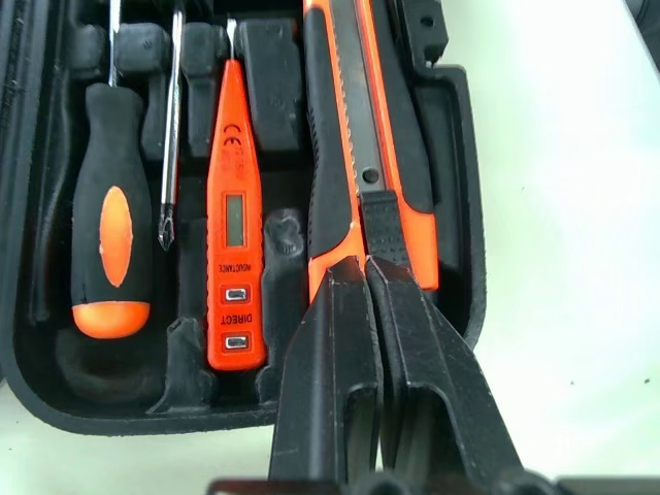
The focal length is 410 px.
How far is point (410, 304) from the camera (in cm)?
7.2
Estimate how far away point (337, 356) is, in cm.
6.3
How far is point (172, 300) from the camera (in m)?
0.130
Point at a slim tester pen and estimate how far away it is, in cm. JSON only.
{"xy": [233, 218], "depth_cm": 12.8}
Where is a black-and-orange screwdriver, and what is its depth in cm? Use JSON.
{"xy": [110, 222], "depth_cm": 12.2}
